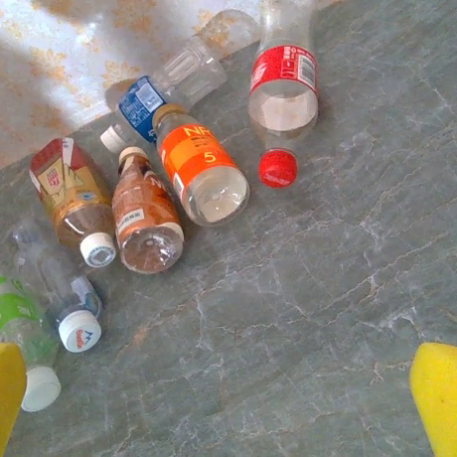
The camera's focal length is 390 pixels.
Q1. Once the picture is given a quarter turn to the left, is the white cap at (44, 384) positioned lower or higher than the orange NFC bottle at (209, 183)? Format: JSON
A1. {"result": "lower"}

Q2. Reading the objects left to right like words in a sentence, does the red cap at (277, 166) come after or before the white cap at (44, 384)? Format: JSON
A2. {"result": "after"}

